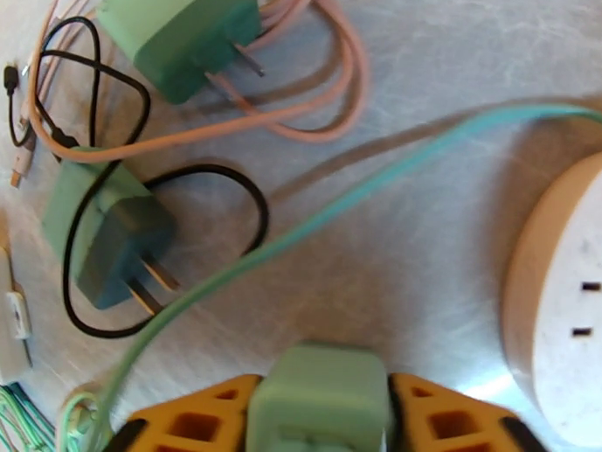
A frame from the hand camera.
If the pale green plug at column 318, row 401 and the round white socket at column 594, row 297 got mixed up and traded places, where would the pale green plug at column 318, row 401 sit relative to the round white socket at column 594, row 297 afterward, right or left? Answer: Right.
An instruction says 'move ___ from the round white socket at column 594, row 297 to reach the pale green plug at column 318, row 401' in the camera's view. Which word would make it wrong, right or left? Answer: Right.
